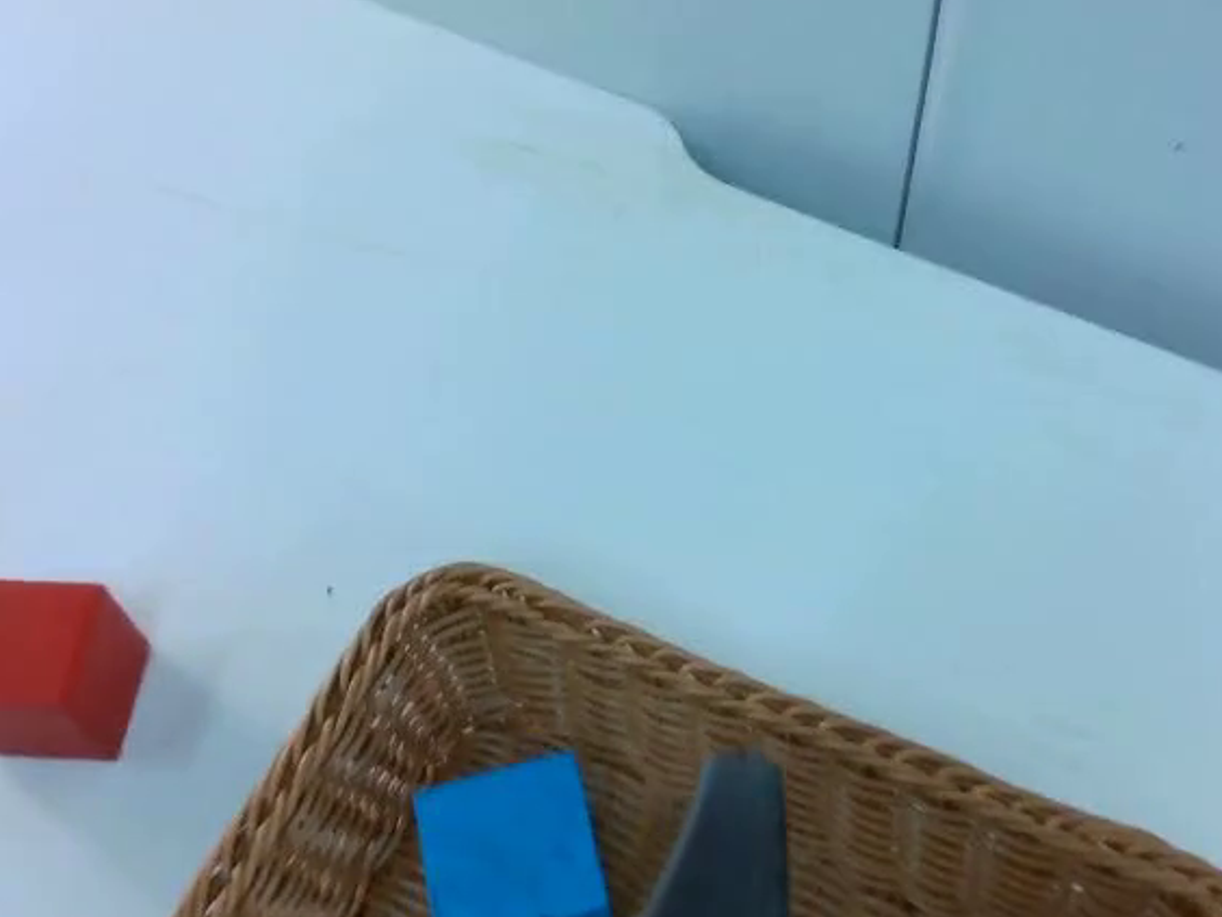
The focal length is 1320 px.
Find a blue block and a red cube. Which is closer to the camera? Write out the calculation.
Blue block: at (512, 868), depth: about 38.4 cm
Red cube: at (68, 655), depth: about 45.0 cm
Depths: 38.4 < 45.0
Closer to the camera: blue block
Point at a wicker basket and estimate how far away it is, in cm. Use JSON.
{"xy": [926, 863], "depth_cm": 42.1}
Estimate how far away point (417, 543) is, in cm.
52.9
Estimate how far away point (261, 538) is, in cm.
53.2
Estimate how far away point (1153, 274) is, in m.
0.595
